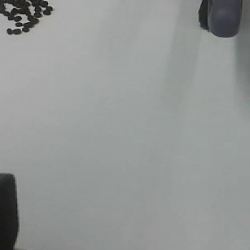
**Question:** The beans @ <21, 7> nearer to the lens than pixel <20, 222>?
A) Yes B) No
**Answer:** B) No

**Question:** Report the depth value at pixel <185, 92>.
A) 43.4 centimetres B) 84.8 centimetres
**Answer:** A) 43.4 centimetres

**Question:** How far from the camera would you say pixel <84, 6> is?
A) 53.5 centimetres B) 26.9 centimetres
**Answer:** A) 53.5 centimetres

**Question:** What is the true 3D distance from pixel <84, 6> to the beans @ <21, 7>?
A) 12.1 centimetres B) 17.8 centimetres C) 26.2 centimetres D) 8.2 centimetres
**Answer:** D) 8.2 centimetres

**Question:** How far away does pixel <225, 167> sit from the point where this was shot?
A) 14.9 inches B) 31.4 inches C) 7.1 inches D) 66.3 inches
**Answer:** A) 14.9 inches

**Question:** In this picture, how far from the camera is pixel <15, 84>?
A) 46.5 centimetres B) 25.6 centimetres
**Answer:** A) 46.5 centimetres

